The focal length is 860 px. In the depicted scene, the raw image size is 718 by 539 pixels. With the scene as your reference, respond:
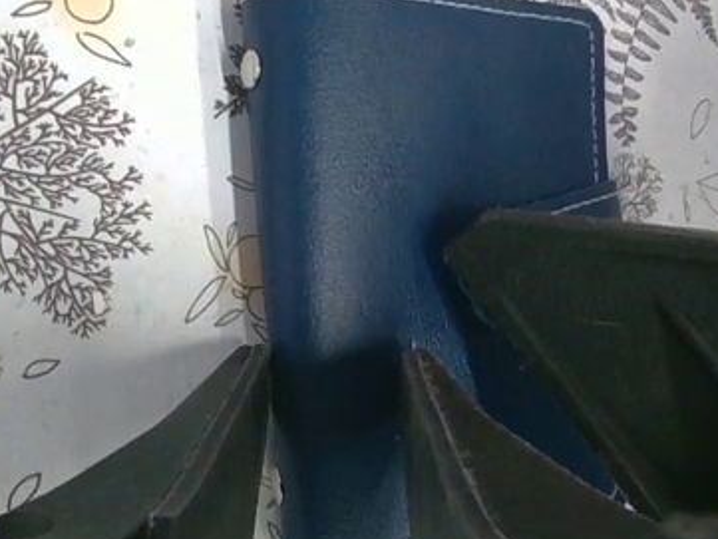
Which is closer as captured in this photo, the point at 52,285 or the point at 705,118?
the point at 52,285

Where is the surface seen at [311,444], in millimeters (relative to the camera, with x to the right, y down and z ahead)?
(-8, 30, 148)

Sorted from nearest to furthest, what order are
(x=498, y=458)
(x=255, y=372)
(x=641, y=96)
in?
(x=498, y=458), (x=255, y=372), (x=641, y=96)

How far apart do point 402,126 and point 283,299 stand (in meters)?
0.04

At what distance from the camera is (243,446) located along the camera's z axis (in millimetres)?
123

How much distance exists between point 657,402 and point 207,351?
0.250 ft

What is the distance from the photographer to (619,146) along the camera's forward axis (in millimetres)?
204

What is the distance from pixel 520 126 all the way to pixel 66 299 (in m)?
0.09

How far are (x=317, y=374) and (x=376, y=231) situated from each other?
2.7 cm

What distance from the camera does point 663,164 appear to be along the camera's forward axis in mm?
212

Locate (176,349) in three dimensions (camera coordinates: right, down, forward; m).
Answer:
(-0.032, 0.014, 0.148)

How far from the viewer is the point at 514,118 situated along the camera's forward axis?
0.17 metres

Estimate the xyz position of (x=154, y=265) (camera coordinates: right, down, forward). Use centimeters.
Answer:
(-3.5, -0.1, 14.6)

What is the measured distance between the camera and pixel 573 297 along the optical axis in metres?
0.14

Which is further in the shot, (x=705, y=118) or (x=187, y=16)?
(x=705, y=118)

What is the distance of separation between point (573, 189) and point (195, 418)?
10.0 centimetres

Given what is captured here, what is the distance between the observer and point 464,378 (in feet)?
0.53

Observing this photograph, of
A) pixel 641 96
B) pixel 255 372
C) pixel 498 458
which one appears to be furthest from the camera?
pixel 641 96

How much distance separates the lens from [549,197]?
0.17m

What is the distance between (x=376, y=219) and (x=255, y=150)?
2.5cm

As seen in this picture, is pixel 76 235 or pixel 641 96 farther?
pixel 641 96

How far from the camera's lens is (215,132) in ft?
0.50

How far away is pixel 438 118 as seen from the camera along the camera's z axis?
159 millimetres
